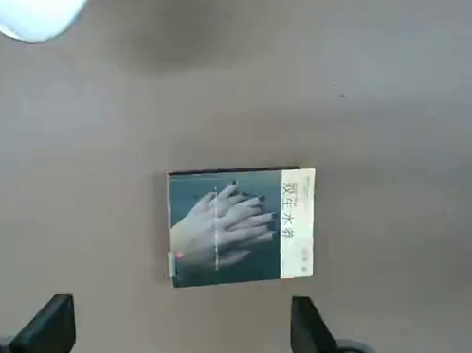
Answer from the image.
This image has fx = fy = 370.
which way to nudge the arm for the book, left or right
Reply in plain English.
Compared with the jaws, the book is off to the right.
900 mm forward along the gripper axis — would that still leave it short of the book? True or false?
false
